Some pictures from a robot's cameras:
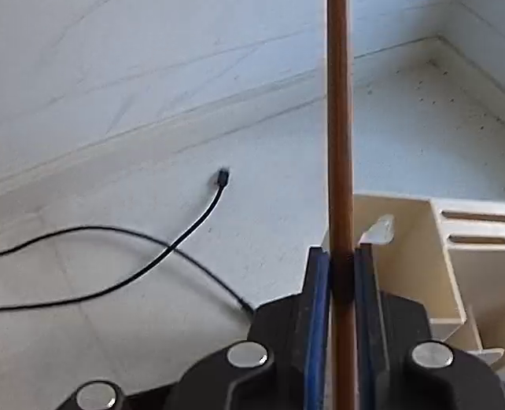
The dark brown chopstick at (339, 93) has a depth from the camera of 11.6cm.
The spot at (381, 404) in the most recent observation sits 6.7cm from the camera.
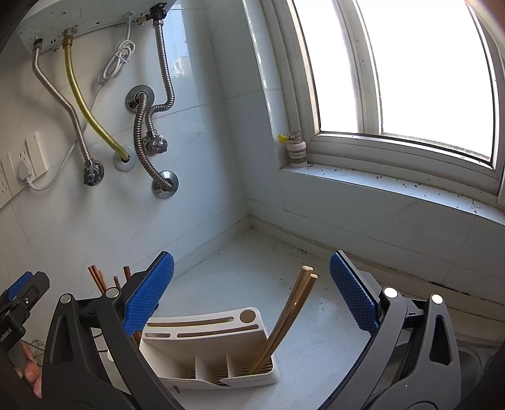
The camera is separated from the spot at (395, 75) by 25.1cm.
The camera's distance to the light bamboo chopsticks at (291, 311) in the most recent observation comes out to 15.9cm.
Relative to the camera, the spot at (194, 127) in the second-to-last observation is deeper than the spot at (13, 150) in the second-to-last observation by 10.4cm.
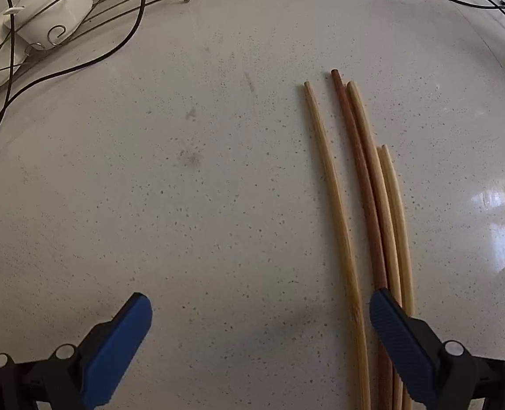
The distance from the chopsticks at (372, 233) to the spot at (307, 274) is 4.0cm.
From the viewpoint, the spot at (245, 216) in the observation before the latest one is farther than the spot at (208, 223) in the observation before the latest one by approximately 9.0cm.
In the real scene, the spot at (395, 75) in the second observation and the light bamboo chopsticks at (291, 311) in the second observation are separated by 45.4cm, point to point.
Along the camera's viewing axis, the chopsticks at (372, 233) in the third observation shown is 12.9cm out.
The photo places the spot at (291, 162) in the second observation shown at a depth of 43.8cm.
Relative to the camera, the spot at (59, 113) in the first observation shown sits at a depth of 36.9cm.
